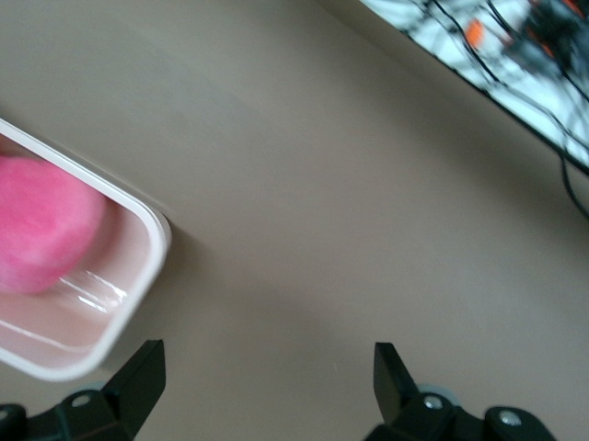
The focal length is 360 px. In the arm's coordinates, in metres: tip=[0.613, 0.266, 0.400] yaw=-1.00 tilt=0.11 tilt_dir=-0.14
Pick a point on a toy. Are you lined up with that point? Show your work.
Toy: pixel (41, 225)
Spot straight below the gripper: (269, 251)
Error right in the picture ≈ -0.299 m
Error up in the picture ≈ 0.049 m
Picture right, in the arm's axes = (cos(yaw), sin(yaw)) = (cos(-1.00), sin(-1.00)) = (0.540, -0.841)
Picture up, in the arm's axes = (-sin(yaw), cos(yaw)) = (0.841, 0.540)
Move = error right × picture right + error up × picture up = -0.299 × (0.540, -0.841) + 0.049 × (0.841, 0.540) = (-0.120, 0.278) m
Target = tip + move = (0.613, 0.266) + (-0.120, 0.278) = (0.493, 0.544) m
Length of the move = √((-0.120)² + 0.278²) = 0.303 m
Lined up (within 0.02 m)? 0.303 ≥ 0.02, so no
